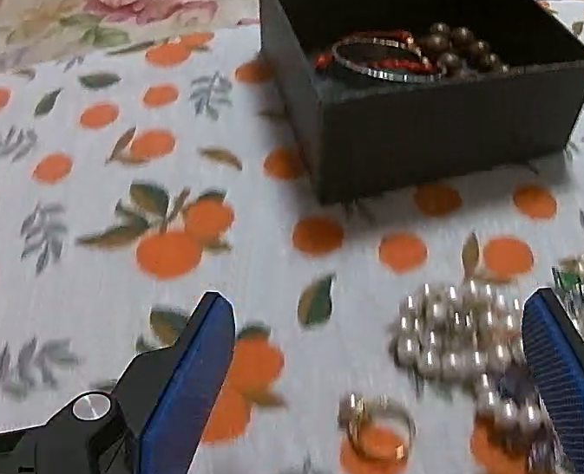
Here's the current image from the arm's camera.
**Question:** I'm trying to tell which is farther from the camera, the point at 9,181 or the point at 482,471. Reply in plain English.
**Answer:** The point at 9,181 is the farther one.

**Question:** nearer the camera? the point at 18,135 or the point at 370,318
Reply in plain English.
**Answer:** The closer one is the point at 370,318.

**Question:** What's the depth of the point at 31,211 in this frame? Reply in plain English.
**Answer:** It's about 0.226 metres away.

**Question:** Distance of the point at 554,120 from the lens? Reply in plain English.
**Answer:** About 0.215 metres from the camera.

